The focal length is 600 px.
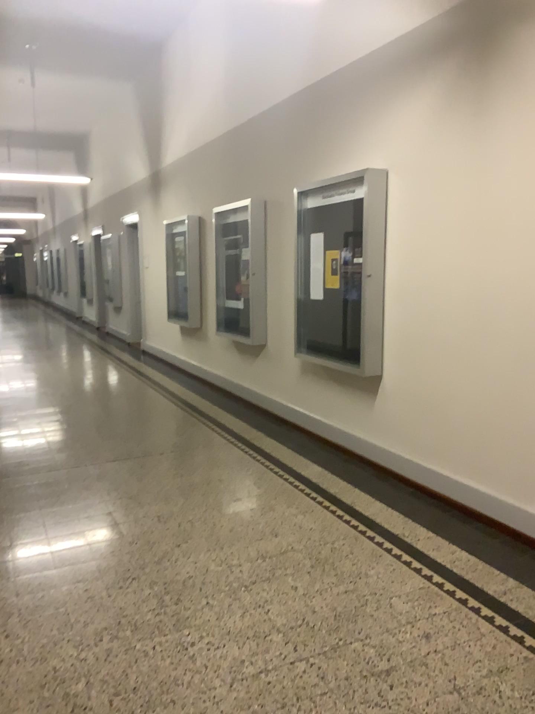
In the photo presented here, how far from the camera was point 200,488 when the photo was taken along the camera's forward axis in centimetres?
413

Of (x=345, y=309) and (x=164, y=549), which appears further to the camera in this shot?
(x=345, y=309)

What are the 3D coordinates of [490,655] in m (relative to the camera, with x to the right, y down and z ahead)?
(0.89, 1.21, 2.35)

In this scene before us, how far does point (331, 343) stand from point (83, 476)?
2174mm

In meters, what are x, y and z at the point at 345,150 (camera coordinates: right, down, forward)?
(0.61, -1.54, 4.61)

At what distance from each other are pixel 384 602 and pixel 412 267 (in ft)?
7.30

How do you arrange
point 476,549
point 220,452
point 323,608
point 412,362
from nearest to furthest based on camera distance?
point 323,608, point 476,549, point 412,362, point 220,452

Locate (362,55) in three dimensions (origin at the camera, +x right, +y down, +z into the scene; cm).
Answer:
(71, -216, 439)

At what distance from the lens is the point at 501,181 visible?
329 cm

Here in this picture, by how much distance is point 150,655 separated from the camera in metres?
2.36

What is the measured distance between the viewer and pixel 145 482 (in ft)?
13.9

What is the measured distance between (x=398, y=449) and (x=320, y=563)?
1.48 metres

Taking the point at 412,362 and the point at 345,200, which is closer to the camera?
the point at 412,362

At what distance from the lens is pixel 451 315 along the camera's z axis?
147 inches

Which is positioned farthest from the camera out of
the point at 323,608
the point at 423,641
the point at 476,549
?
the point at 476,549

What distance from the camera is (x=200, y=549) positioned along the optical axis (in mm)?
3219

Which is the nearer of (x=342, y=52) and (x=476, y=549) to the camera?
(x=476, y=549)

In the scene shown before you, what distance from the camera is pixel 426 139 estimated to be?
12.5 feet

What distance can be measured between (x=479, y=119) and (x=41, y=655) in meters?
3.45

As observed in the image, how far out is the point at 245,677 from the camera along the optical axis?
87.8 inches

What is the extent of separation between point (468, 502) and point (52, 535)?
2.48 meters

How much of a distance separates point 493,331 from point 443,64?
5.49 feet

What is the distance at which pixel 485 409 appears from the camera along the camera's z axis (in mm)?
3537
